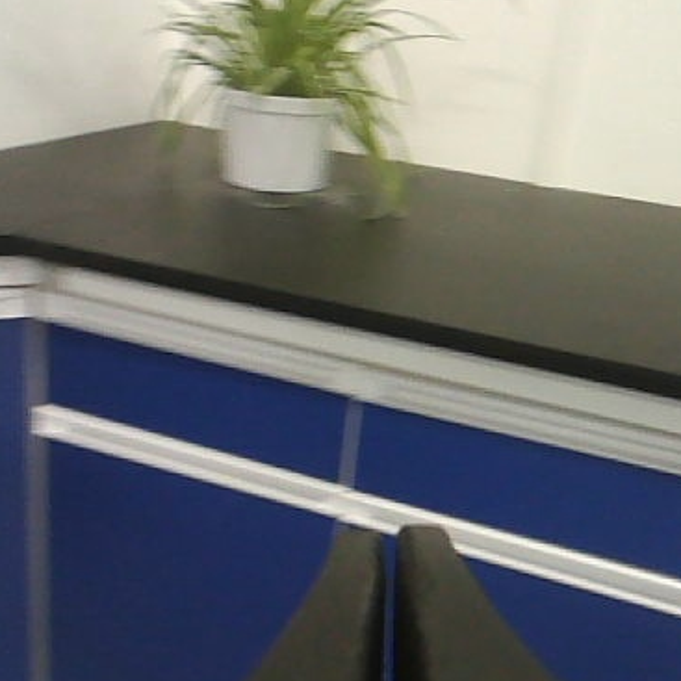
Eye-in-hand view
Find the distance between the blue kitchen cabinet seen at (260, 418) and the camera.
The camera is 91.4 cm from the blue kitchen cabinet seen at (260, 418).

